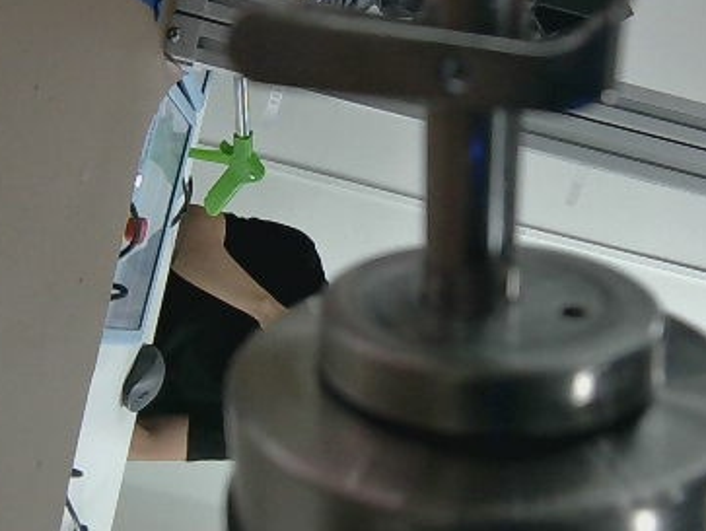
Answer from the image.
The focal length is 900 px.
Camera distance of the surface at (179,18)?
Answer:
approx. 62.2 centimetres
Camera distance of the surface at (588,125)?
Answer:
approx. 62.2 centimetres
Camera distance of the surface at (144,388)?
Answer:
approx. 127.9 centimetres
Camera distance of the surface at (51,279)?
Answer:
approx. 53.7 centimetres
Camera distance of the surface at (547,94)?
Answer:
approx. 18.1 centimetres
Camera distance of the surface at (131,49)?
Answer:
approx. 56.8 centimetres
